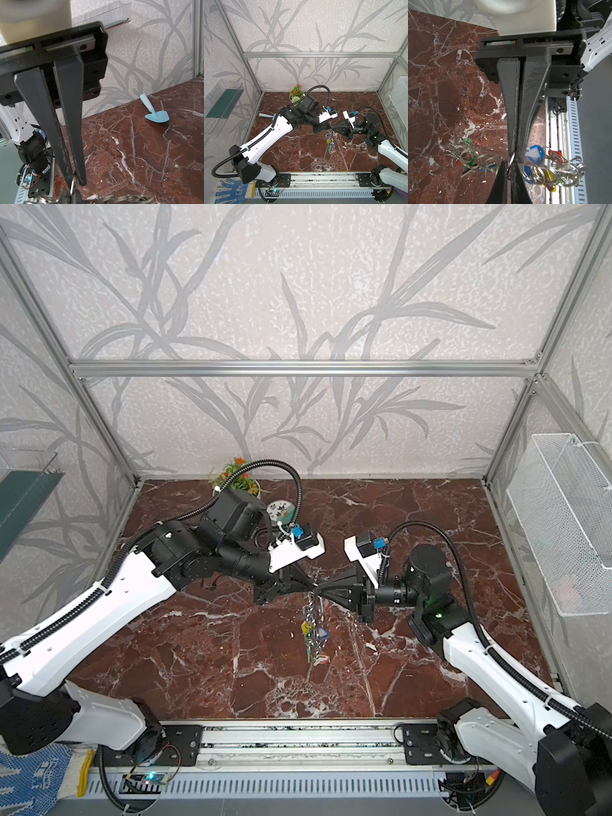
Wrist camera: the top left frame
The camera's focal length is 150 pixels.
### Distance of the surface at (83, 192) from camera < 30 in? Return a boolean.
true

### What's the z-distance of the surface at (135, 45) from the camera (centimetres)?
74.6 cm

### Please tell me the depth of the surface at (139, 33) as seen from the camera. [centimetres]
73.1 cm

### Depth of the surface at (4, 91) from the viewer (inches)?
4.0 in

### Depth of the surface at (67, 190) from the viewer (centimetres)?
8.2 cm

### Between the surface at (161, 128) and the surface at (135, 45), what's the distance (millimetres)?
379 mm

